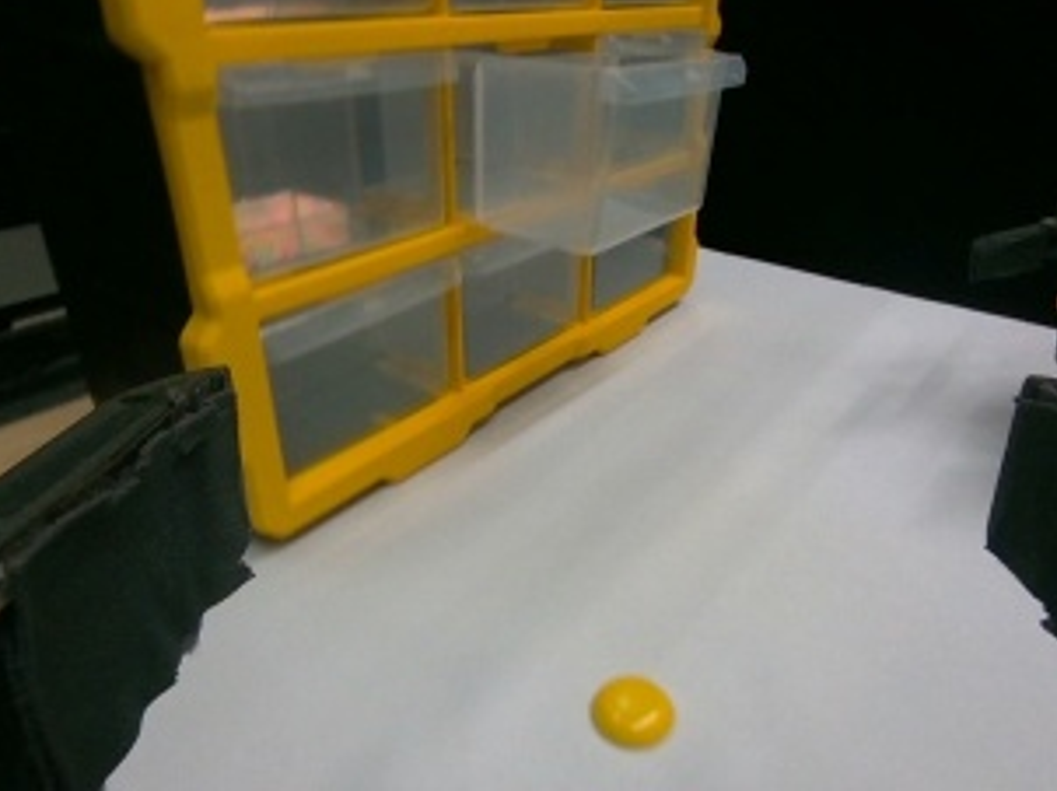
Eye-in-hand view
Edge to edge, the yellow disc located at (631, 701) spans 0.029 meters.
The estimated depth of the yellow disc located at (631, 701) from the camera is 0.269 meters.
